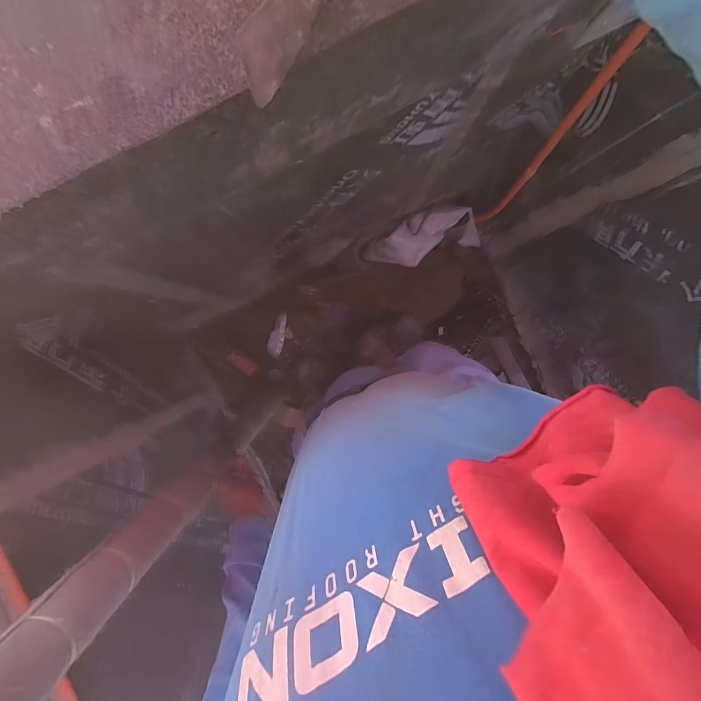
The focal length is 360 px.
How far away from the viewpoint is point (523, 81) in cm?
60.9

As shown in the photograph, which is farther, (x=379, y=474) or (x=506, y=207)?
(x=506, y=207)

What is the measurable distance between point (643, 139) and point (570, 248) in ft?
1.113

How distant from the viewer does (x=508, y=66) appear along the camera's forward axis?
1.756ft

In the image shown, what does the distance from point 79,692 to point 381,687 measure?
0.605m

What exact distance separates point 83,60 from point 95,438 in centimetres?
69.1

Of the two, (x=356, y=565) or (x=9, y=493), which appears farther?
(x=9, y=493)

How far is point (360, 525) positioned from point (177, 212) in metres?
0.367

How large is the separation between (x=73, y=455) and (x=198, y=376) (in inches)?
26.85

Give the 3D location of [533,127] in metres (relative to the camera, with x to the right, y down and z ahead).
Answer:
(0.440, -0.537, 0.858)

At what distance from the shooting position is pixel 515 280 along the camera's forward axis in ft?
4.199

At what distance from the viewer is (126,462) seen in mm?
778

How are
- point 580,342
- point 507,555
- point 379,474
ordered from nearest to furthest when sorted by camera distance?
point 507,555, point 379,474, point 580,342

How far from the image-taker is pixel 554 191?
870 millimetres

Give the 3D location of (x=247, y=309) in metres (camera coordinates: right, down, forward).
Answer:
(-0.387, -0.154, 1.339)

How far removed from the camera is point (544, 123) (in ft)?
2.732

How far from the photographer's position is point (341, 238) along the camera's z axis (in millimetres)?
1131

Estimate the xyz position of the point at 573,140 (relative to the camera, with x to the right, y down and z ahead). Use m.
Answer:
(0.469, -0.443, 0.751)

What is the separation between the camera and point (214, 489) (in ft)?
2.109

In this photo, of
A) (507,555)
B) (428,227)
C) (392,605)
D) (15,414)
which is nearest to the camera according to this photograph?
(507,555)

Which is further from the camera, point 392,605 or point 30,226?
point 30,226

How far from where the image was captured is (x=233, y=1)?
0.259 metres

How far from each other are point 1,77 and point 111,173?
92 millimetres
